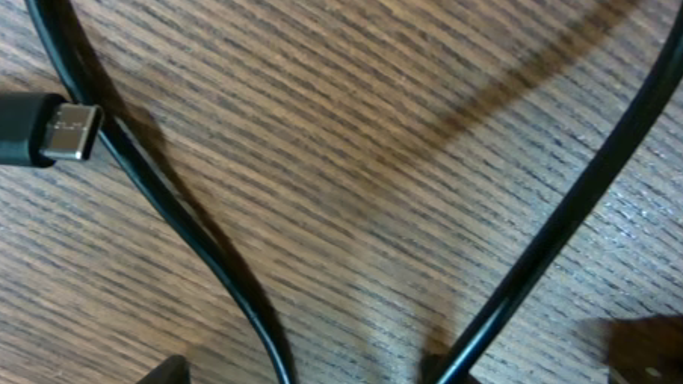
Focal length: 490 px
the spot at [561, 330] z distance from camera:
9 centimetres
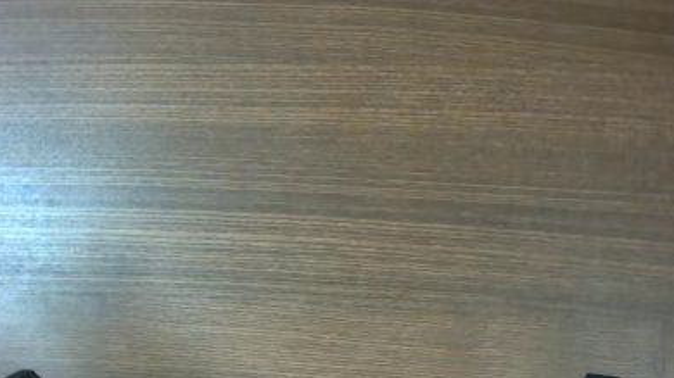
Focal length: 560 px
the spot at [434, 301] z distance from camera:
32 centimetres
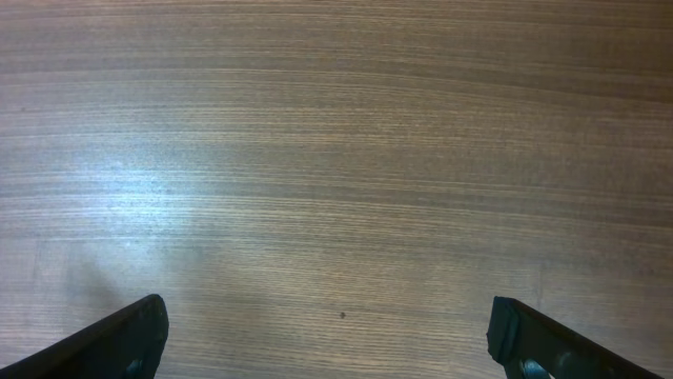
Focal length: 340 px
the spot at [481, 176] z distance from camera:
32 centimetres
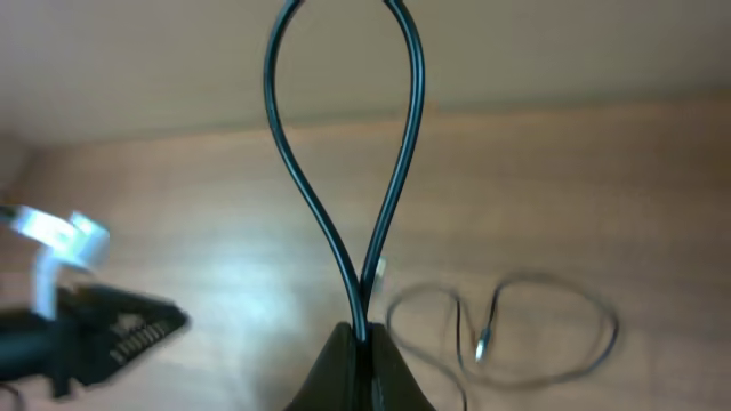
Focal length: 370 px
the spot at [280, 300] z distance from camera:
49 centimetres
